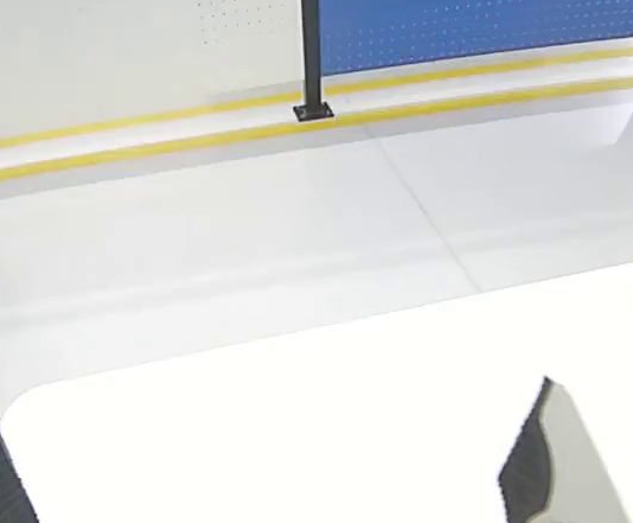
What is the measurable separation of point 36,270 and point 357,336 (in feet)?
4.494

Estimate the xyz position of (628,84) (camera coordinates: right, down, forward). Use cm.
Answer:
(114.3, -64.0, 226.7)

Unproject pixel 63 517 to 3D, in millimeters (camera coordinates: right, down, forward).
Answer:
(-159, 159, 323)

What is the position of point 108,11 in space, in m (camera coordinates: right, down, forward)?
(-0.652, -0.781, 1.845)

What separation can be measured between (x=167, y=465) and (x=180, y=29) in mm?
1837

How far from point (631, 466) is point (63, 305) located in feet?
4.553

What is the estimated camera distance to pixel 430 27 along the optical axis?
212.1cm

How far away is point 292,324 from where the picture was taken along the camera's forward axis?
53.58 inches

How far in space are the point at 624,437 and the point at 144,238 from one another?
4.784 feet

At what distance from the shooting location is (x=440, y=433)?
0.371 metres

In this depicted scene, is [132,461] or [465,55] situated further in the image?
[465,55]

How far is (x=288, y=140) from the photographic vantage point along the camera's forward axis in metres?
2.025

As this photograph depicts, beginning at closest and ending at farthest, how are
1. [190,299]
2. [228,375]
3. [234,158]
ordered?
[228,375]
[190,299]
[234,158]

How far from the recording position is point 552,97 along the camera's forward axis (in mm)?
2195

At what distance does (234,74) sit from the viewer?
6.745 feet

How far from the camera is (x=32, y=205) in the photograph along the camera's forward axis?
5.887ft

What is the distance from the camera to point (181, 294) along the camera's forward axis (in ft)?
4.769

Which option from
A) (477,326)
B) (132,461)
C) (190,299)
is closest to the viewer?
(132,461)

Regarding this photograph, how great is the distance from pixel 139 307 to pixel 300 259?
0.443 metres

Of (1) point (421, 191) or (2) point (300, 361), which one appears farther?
(1) point (421, 191)

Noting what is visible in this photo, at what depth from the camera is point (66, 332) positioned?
4.460 feet

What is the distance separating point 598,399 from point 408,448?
0.140m

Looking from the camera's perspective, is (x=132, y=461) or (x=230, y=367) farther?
(x=230, y=367)
